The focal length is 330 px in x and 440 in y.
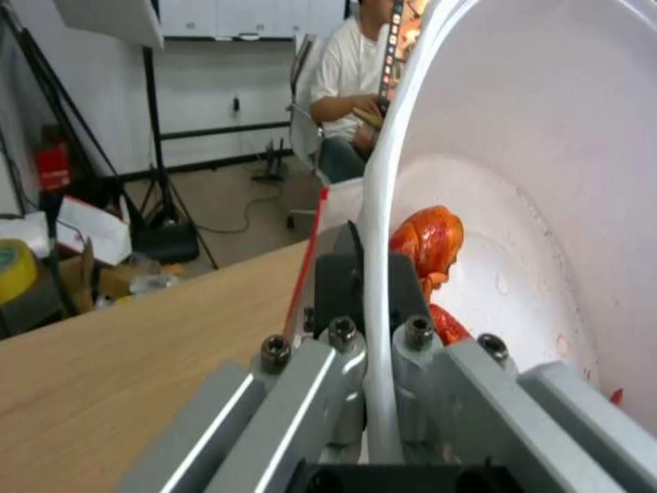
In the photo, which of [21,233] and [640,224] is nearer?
[640,224]

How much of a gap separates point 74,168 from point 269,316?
2.277m

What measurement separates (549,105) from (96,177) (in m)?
2.613

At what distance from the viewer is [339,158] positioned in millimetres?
1816

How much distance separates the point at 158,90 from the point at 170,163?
0.438 metres

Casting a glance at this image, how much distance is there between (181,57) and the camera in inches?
95.98

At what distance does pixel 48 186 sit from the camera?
1993mm

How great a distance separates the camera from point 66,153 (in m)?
2.104

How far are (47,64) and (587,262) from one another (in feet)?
8.869

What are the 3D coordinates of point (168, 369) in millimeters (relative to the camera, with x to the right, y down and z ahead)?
(-241, 140, 493)

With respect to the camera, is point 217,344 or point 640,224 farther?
point 217,344

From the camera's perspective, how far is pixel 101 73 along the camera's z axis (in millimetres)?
2230

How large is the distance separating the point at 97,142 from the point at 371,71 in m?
1.879

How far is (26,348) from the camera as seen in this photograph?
48.6 centimetres

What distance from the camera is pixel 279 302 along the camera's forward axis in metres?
0.624

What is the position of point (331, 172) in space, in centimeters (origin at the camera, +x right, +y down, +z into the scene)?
(1.6, -30.3, 184.7)

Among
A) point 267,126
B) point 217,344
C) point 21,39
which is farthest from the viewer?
point 267,126

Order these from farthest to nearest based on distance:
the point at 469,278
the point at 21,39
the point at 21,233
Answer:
the point at 21,39, the point at 21,233, the point at 469,278

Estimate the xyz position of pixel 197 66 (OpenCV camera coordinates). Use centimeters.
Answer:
(-100.7, -102.7, 253.0)

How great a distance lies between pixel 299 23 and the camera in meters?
2.738

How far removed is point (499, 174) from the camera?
0.775ft

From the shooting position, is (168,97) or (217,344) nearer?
(217,344)

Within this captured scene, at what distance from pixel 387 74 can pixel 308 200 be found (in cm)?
156.2
